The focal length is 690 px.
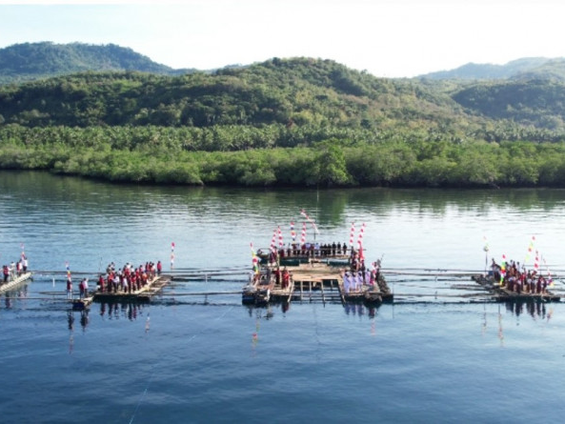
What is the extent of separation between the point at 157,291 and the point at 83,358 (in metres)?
11.7

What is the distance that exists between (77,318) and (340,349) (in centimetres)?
1635

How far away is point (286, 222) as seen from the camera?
7607 cm

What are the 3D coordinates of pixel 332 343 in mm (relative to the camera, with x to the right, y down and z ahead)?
(2692, 7144, 37459)

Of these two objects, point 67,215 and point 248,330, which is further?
point 67,215

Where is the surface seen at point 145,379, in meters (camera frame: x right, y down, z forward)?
(-6.44, 7.88, 32.55)

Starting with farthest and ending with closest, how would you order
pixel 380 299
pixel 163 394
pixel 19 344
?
pixel 380 299, pixel 19 344, pixel 163 394

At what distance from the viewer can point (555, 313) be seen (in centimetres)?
4358

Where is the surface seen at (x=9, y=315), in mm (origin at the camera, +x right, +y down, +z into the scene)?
(-16706, 6348, 42482)

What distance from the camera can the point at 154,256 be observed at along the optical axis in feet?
192

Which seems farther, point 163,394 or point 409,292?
point 409,292

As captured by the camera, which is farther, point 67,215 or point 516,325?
point 67,215

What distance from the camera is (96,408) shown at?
97.3 ft

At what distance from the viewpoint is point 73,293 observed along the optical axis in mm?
46498

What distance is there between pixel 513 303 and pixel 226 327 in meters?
19.2

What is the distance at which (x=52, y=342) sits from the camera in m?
37.6

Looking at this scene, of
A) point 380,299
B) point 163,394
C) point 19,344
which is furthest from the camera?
point 380,299

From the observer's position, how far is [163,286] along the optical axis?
4837cm

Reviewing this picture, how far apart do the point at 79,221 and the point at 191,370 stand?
150 feet

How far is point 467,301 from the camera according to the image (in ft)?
151

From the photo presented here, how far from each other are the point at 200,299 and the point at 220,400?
1624 cm

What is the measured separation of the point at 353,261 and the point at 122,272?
1691cm

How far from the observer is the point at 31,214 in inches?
3140
